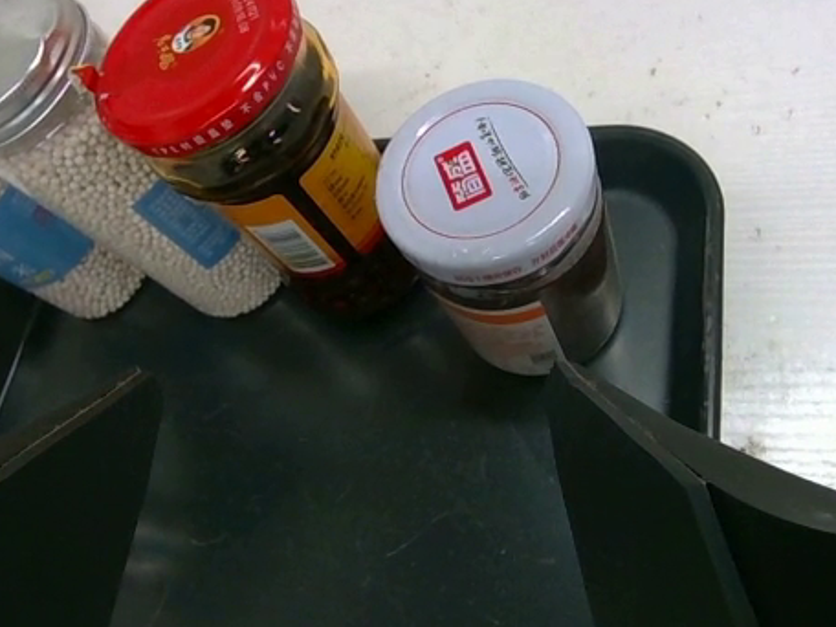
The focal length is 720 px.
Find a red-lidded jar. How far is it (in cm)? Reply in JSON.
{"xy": [219, 81], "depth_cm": 19.1}
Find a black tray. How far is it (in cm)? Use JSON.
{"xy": [354, 552], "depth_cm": 26.3}
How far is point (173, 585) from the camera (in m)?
0.284
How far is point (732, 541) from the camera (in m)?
0.074
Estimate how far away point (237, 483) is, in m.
0.293
